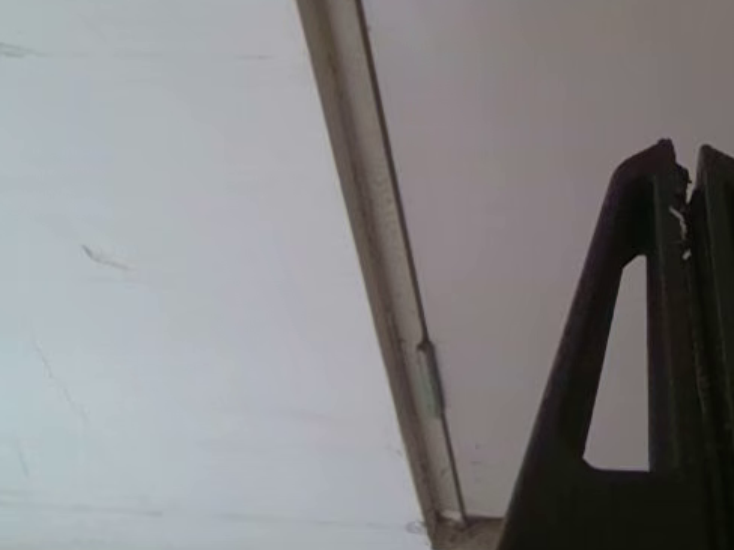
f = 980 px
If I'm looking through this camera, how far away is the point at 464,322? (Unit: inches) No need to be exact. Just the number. 35
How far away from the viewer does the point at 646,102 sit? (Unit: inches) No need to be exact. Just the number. 27
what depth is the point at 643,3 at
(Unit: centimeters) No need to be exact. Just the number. 63
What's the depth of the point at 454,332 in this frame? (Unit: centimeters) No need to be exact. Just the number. 91
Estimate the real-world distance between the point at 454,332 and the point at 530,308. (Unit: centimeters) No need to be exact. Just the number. 8
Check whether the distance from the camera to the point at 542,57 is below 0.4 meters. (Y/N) N
